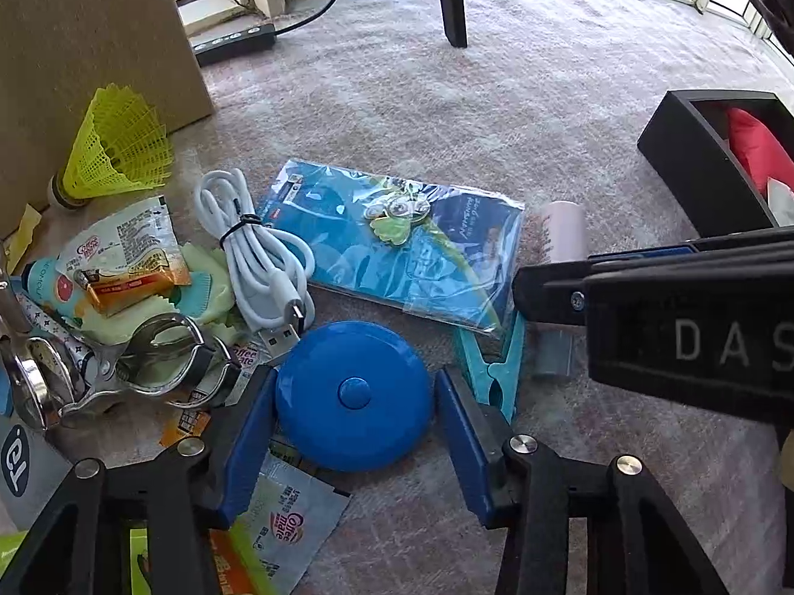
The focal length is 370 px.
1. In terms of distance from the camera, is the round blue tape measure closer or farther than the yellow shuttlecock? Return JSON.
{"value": "closer"}
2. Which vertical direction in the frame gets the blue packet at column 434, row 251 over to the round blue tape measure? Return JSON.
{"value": "down"}
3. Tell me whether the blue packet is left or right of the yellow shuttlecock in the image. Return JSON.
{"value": "right"}
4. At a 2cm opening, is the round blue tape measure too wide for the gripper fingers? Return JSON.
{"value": true}
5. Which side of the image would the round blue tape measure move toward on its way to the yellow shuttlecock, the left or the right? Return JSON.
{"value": "left"}
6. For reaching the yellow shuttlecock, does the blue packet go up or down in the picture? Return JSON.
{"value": "up"}
